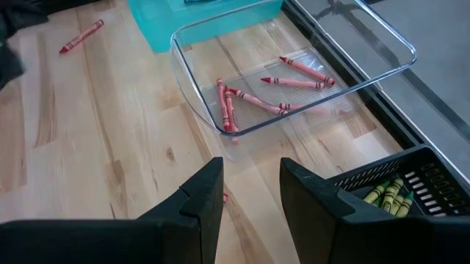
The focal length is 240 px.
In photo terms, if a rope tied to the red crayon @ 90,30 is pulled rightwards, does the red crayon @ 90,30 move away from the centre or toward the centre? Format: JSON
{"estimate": "toward the centre"}
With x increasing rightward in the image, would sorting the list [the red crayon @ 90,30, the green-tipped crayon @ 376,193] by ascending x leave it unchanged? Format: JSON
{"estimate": "yes"}
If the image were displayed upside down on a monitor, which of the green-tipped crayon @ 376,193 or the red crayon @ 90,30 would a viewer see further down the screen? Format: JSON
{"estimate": "the red crayon"}
